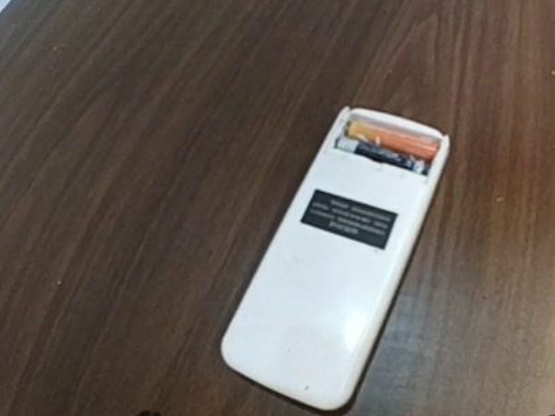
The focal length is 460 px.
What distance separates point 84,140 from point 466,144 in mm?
222

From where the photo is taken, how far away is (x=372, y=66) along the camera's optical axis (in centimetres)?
24.5

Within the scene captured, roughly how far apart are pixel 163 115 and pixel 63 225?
85mm

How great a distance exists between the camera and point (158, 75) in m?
0.281

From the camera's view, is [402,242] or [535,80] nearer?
[402,242]

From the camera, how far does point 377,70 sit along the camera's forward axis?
0.243m

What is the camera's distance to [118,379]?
19.5 cm

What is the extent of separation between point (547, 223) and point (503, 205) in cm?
2.2

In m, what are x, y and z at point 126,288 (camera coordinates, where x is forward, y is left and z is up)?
(0.216, 0.074, -0.038)

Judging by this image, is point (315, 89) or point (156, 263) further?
point (315, 89)

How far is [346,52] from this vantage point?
0.834 feet

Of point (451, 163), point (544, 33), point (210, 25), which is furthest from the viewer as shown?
point (210, 25)

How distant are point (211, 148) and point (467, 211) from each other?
0.438ft

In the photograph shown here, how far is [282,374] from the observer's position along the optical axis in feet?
0.532

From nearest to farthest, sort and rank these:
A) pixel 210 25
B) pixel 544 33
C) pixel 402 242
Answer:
pixel 402 242
pixel 544 33
pixel 210 25

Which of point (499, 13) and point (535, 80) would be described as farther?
point (499, 13)

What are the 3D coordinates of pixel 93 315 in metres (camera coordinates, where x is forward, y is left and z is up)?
(0.213, 0.092, -0.052)

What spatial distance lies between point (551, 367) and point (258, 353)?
11.7 centimetres

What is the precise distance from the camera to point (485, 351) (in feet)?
0.539

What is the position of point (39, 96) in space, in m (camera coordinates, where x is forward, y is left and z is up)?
(0.306, 0.179, 0.080)

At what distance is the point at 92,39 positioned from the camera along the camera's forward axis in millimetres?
324

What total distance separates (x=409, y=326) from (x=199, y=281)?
0.312ft

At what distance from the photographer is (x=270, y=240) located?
20.9 cm
